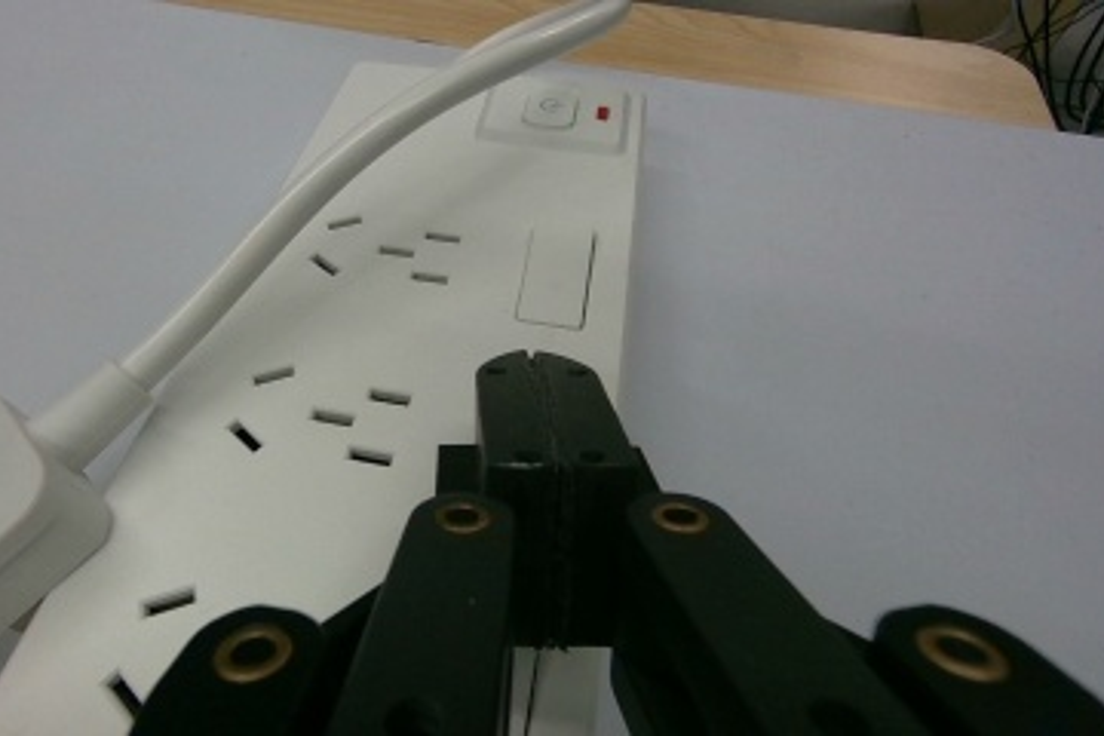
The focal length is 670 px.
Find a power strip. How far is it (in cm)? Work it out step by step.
Pixel: (455, 265)
Opposite edges: (13, 657), (636, 170)
Size in the image = sqrt((636 - 13)**2 + (657 - 170)**2) = 791 px
True size ~ 15.6 cm
Depth = focal length * true size / size in the image = 670 * 15.6 / 791 = 13.2 cm
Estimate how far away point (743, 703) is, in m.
0.049
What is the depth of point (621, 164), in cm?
16.5
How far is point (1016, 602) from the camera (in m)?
0.126
